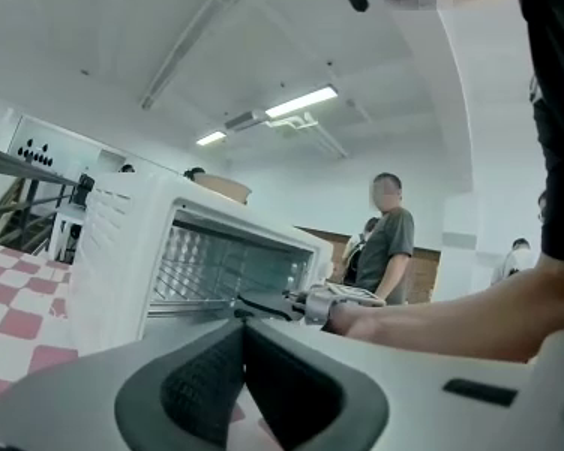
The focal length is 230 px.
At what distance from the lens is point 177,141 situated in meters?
5.220

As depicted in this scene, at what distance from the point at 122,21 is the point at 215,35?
1.568 meters

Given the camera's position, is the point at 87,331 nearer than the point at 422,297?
Yes

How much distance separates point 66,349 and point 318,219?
152.59 inches

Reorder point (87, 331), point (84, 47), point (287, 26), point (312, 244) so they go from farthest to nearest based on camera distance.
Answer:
point (84, 47) > point (287, 26) > point (312, 244) > point (87, 331)

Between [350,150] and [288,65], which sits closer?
[288,65]

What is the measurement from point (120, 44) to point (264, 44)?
2.580 metres

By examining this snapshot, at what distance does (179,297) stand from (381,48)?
10.063 feet

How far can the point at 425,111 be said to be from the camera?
2735mm

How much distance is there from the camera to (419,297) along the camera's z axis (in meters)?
2.686

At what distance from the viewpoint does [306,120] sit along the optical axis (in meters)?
3.035

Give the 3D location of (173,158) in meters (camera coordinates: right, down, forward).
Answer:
(-2.770, -1.754, 5.226)

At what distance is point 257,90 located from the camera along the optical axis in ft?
11.508

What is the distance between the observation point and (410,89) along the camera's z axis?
8.147 feet

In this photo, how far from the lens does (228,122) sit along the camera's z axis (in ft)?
12.219

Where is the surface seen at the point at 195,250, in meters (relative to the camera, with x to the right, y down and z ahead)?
(-0.203, 0.063, 0.510)

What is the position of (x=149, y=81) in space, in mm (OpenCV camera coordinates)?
(-2620, -2976, 3599)

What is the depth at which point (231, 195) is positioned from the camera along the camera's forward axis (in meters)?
0.388

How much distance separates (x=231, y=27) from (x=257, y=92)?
52.27 inches

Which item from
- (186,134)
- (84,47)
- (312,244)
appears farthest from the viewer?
(186,134)

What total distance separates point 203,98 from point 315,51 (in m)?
2.606

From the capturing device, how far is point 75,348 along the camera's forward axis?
0.733 feet

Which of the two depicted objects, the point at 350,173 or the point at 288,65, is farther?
the point at 350,173
